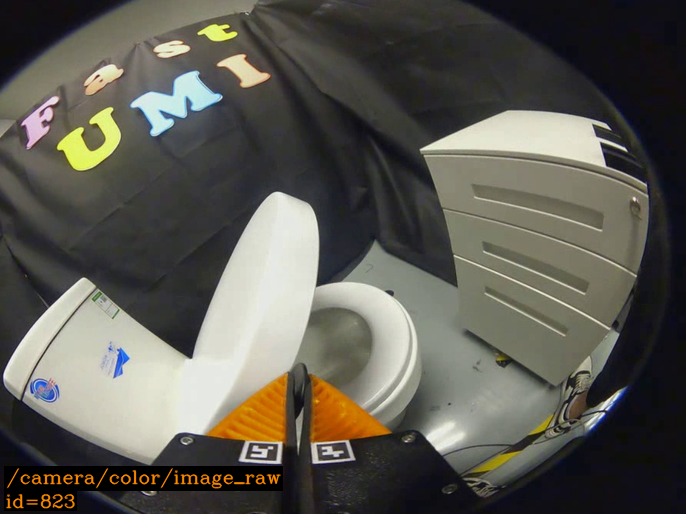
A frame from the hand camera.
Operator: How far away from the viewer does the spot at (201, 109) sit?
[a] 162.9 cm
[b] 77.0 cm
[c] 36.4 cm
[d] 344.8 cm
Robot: b
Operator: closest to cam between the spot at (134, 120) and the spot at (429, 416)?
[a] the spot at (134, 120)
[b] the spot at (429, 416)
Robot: b
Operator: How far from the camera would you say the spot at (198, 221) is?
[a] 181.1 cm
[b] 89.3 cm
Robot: b
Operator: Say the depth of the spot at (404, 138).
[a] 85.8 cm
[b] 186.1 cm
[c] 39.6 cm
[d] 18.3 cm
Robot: a
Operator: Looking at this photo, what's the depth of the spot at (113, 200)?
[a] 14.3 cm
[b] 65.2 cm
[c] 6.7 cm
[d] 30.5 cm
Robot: b
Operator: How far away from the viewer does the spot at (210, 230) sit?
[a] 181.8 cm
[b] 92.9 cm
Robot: b
